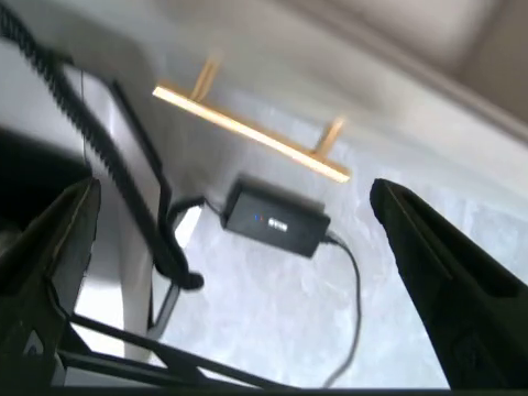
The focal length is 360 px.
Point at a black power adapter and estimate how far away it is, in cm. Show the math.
Pixel: (277, 216)
Edges: (266, 243), (284, 193)
Size in the image = √((284 − 266)² + (243 − 193)²) = 53 px
Real size ≈ 11.8 cm
Depth = focal length × real size ÷ size in the image = 360 × 11.8 ÷ 53 = 80.2 cm
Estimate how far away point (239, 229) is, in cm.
78.0
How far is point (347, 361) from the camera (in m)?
1.024
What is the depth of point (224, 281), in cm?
86.5
